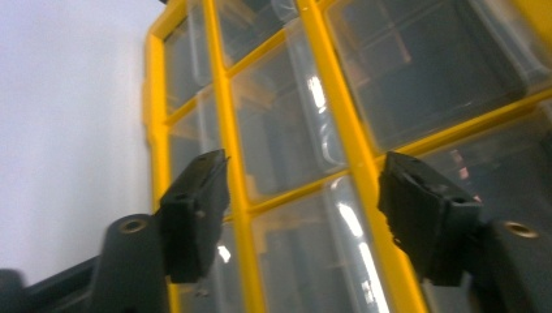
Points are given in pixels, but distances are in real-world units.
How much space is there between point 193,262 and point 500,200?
12.9 centimetres

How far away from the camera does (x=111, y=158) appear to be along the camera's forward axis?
264 mm

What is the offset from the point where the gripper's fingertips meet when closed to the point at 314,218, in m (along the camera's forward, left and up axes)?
(0.058, -0.015, -0.031)

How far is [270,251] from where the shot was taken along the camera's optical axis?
7.34 inches

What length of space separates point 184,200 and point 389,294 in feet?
0.373

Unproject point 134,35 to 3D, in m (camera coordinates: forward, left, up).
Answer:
(0.345, 0.173, 0.147)

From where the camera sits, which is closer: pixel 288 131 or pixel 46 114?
pixel 288 131

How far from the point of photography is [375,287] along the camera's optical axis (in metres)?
0.137

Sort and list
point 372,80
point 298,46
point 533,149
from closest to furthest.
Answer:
point 533,149 → point 372,80 → point 298,46

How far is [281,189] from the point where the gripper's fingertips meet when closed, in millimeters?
80

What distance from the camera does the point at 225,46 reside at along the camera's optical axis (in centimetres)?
25.7

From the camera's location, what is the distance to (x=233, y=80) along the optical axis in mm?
245

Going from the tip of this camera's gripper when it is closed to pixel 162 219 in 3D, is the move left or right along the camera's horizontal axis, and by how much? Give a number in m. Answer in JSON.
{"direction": "left", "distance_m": 0.038}

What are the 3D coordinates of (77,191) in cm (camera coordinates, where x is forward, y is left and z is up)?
(23.1, 16.3, -2.9)

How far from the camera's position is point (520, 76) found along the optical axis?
11.8cm

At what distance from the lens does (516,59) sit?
118 mm

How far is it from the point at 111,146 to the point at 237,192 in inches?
5.77

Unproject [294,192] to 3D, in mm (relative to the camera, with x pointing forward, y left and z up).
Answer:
(180, -12, -23)

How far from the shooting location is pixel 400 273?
0.134 metres

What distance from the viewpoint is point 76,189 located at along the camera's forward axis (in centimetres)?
23.1

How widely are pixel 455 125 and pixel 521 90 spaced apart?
2.8 cm

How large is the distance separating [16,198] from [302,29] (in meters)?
0.236

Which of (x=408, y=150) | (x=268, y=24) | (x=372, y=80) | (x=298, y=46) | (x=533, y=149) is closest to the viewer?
(x=533, y=149)

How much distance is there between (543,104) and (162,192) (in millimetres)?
270

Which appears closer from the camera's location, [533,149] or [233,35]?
[533,149]

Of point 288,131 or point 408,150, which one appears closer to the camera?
point 408,150

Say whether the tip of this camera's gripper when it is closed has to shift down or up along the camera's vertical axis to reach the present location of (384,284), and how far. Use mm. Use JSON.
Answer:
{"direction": "down", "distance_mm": 56}
